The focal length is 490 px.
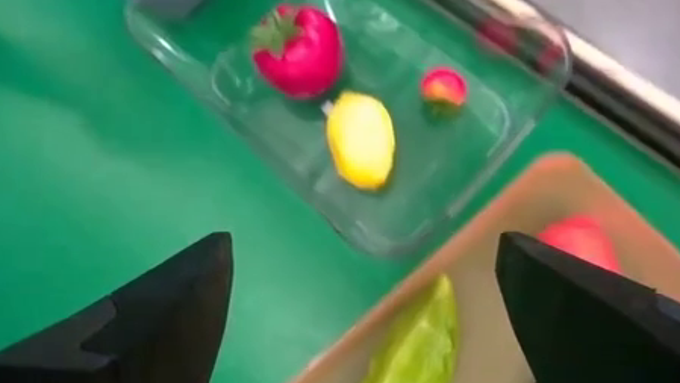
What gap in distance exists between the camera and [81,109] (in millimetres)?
442

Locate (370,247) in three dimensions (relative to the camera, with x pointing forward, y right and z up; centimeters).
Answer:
(37.2, 2.2, -4.2)

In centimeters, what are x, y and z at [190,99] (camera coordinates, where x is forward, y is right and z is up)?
(42.5, -13.1, 8.1)

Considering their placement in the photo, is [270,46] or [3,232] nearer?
[270,46]

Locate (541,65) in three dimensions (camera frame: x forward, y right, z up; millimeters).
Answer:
(374, 153, 96)

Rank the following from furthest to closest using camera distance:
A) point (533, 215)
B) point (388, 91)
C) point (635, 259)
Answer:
point (388, 91) > point (533, 215) > point (635, 259)

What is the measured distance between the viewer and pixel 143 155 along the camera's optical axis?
42.1 centimetres

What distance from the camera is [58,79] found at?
1.489ft

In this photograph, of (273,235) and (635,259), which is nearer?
(635,259)

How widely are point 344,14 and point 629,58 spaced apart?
0.758ft

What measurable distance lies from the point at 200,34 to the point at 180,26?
0.073 feet

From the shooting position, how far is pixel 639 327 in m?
0.068

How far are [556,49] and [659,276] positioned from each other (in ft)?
0.571

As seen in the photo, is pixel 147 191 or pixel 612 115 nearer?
pixel 612 115

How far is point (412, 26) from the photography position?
0.405 meters

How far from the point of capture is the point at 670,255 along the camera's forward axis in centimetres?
28.3

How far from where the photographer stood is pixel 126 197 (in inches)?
16.36

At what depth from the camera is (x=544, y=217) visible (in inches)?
13.83

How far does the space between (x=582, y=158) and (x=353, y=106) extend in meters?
0.171

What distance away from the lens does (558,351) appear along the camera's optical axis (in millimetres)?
87

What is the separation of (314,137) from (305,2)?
0.412ft

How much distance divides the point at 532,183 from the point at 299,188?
0.172 m

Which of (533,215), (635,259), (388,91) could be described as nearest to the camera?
(635,259)
